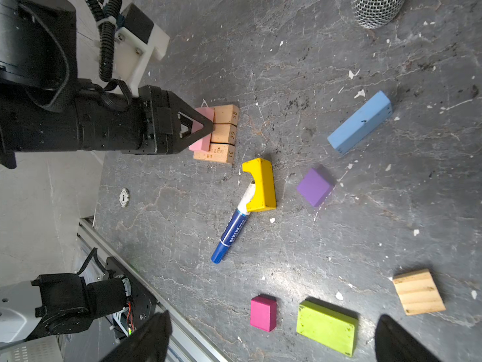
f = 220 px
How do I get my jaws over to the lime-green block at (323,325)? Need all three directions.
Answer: right: 5.5 centimetres, then down: 12.5 centimetres, then forward: 8.5 centimetres
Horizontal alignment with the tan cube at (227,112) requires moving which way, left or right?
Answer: left
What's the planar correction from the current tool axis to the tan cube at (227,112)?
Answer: left: 6.2 centimetres, then up: 4.7 centimetres
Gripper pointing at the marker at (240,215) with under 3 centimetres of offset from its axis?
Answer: nope
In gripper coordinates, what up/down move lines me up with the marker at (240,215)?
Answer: down: 6.4 centimetres
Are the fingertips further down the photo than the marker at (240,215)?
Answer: yep
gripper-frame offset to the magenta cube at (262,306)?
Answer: left: 1.0 centimetres, then down: 14.3 centimetres, then forward: 12.2 centimetres
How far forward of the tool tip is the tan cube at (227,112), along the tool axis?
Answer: about 27.5 centimetres
